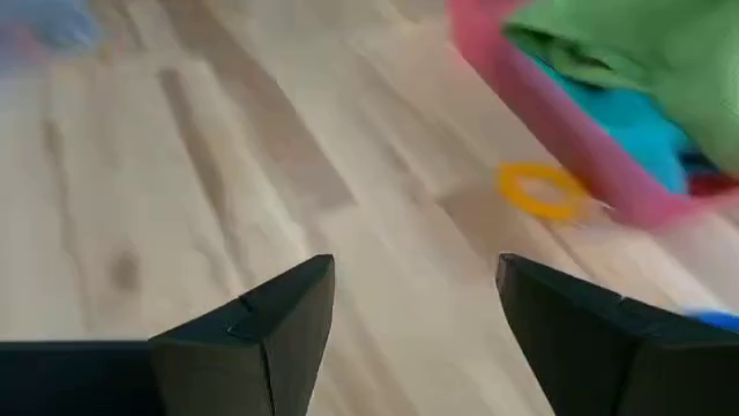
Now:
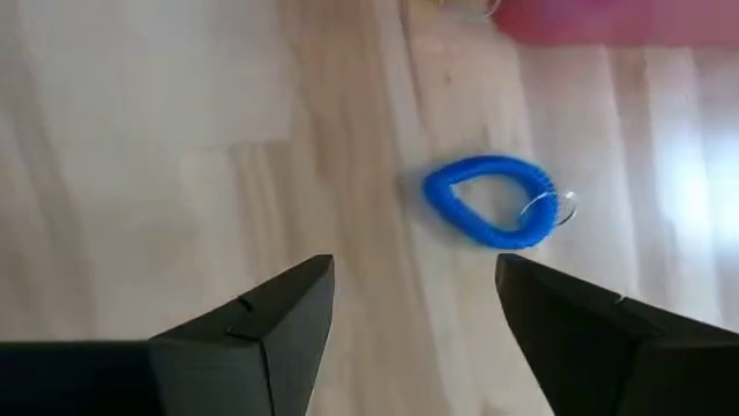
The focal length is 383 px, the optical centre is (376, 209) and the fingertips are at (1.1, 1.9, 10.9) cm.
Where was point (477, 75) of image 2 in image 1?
[631, 263]
